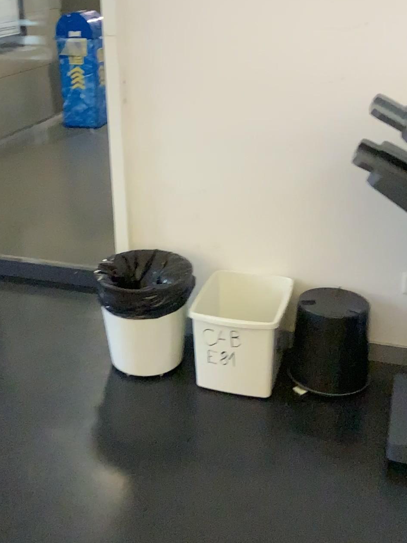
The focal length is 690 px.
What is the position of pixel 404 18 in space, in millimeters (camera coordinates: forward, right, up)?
(2213, 654, 821)

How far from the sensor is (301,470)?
7.15ft

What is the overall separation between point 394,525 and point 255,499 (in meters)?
0.38

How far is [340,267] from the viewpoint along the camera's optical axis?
2635mm

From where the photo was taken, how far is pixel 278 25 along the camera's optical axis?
2.32 metres

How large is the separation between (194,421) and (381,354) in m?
0.80

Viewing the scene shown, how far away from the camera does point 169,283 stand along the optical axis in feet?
8.45

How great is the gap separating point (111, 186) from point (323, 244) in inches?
34.7

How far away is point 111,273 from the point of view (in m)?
2.66

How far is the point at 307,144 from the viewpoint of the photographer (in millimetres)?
2475

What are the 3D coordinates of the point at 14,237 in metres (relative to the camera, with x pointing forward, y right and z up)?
(3.95, -1.10, 0.19)

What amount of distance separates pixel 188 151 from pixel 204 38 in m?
0.43

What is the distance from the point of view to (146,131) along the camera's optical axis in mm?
2617

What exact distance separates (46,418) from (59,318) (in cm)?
73

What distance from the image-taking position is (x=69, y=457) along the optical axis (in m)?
2.22

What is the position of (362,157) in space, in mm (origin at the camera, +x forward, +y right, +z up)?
(1916, 442, 317)

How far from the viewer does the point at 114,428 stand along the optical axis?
7.74 ft
